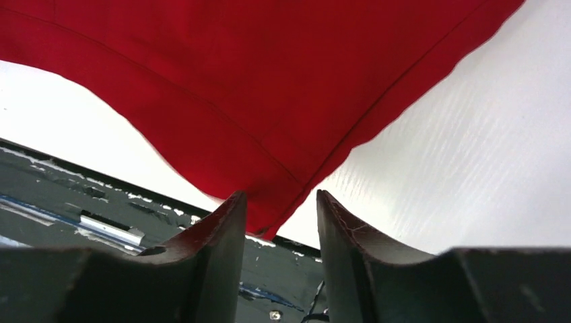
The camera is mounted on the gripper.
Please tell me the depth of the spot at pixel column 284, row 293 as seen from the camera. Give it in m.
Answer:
around 0.279 m
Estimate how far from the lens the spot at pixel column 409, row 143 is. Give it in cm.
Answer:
around 20.8 cm
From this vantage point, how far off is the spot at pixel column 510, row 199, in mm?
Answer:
around 208 mm
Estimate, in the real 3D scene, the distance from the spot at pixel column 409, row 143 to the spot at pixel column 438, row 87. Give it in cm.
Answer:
around 4.1 cm
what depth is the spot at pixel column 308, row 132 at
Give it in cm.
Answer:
around 19.8 cm
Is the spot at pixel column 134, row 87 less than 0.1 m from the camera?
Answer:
no
